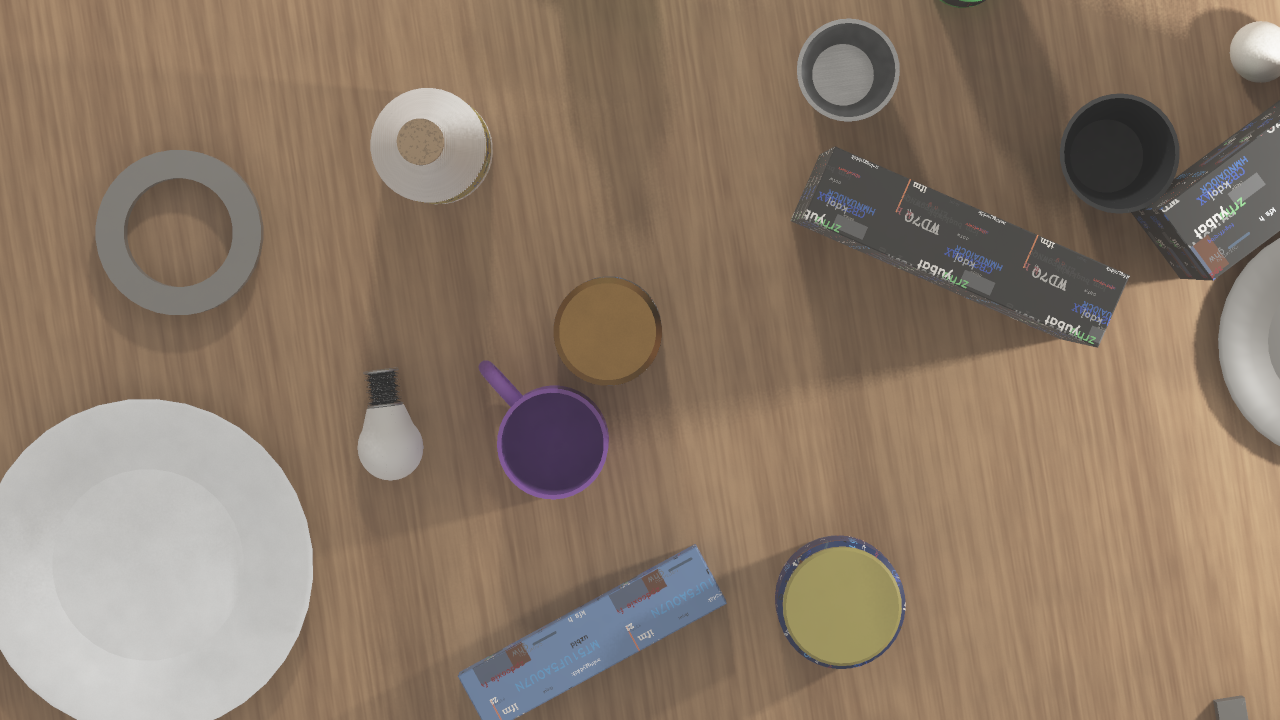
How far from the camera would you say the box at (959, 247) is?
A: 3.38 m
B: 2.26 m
A
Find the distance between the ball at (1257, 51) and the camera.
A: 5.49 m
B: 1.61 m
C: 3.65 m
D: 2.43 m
C
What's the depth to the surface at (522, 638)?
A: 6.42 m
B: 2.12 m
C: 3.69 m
C
